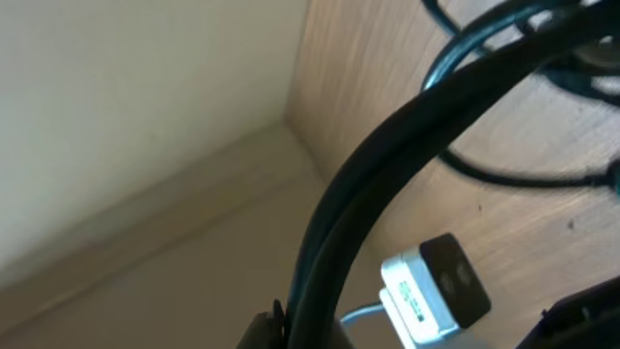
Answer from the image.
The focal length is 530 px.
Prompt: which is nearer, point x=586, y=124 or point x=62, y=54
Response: point x=586, y=124

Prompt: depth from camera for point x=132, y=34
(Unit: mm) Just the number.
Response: 549

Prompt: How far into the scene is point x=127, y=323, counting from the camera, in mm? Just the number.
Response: 854

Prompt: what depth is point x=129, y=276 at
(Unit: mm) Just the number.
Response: 875

